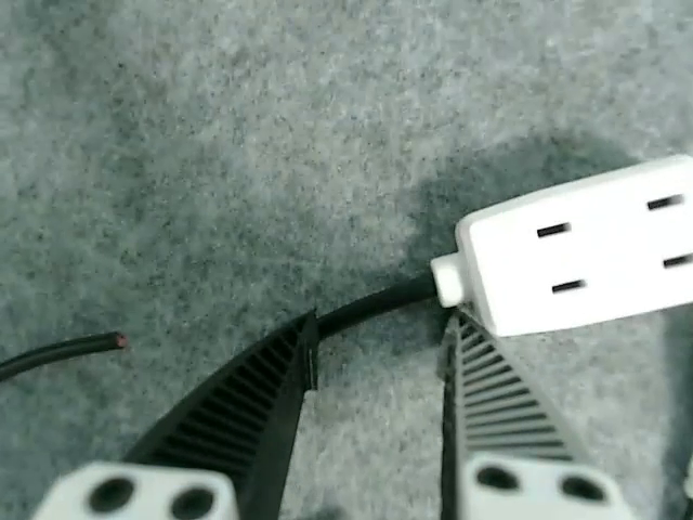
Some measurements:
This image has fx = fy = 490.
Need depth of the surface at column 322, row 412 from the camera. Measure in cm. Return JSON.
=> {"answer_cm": 15.1}
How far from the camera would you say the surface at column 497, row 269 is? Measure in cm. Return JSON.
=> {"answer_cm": 11.2}
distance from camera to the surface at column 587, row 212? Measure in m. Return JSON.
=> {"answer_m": 0.105}
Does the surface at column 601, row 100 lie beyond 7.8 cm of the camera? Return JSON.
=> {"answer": true}
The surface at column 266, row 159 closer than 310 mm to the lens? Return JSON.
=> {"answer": true}
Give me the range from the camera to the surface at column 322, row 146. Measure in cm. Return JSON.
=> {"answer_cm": 14.9}
